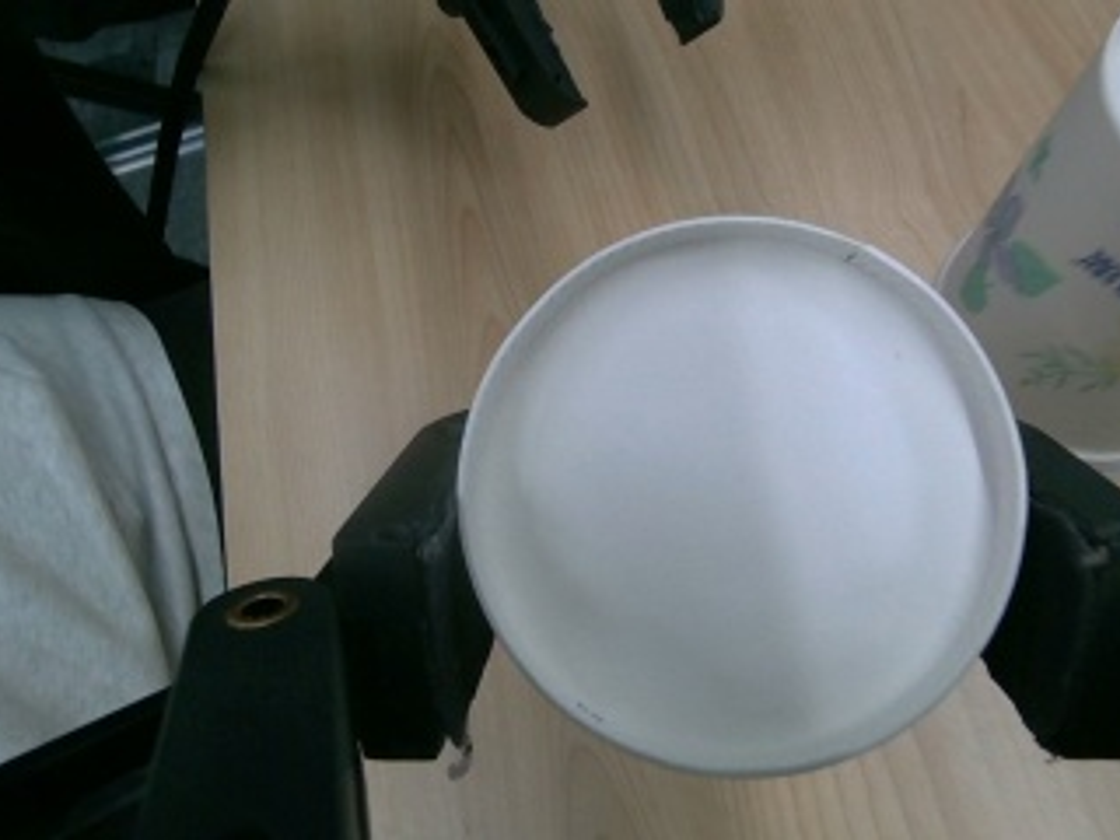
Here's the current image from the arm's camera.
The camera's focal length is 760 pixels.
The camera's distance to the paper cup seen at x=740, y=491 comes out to 8.0cm.
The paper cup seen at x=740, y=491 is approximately 5.6cm in width.
